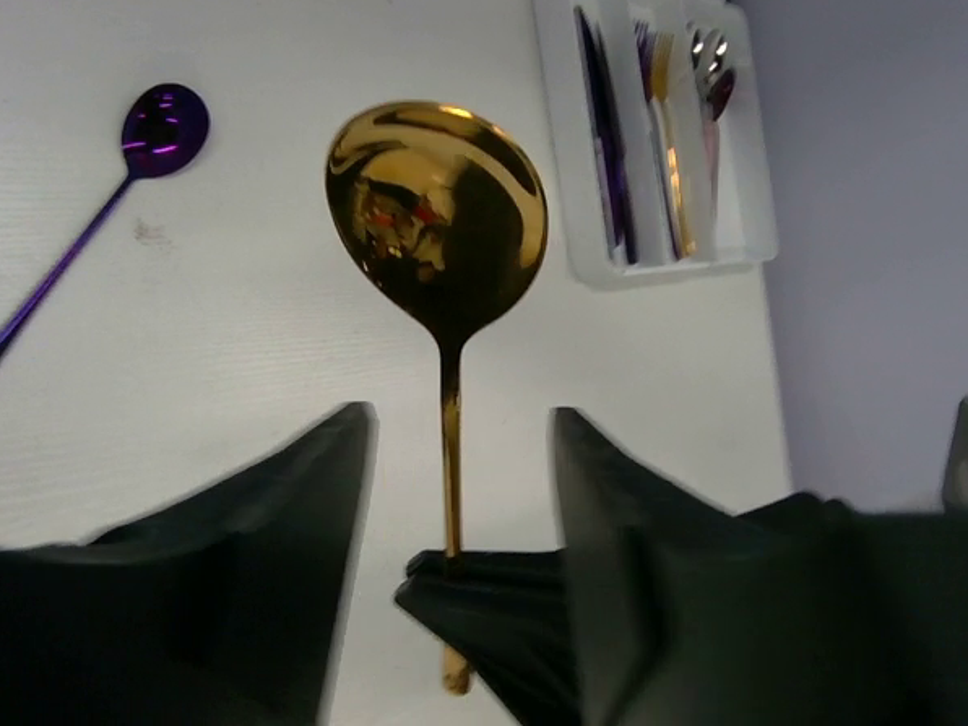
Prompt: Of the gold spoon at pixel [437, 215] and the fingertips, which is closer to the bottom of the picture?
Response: the fingertips

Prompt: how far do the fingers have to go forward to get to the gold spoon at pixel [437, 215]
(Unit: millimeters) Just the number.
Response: 46

